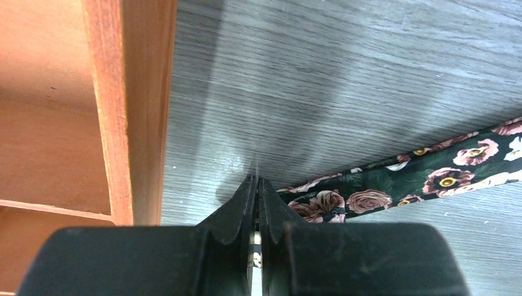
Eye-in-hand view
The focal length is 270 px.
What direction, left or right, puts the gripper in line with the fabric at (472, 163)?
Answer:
Right, no doubt.
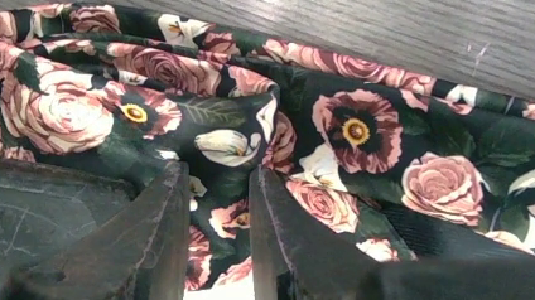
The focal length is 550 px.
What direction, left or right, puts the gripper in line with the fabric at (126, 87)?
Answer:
Left, no doubt.
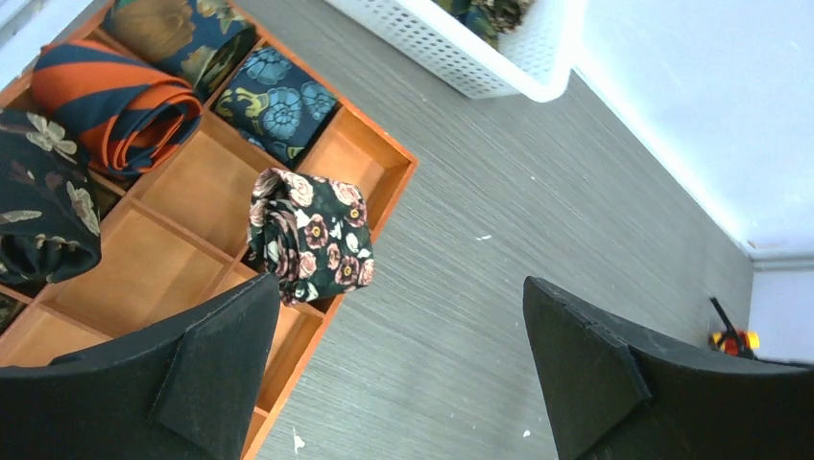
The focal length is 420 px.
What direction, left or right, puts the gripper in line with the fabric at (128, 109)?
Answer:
Left, no doubt.
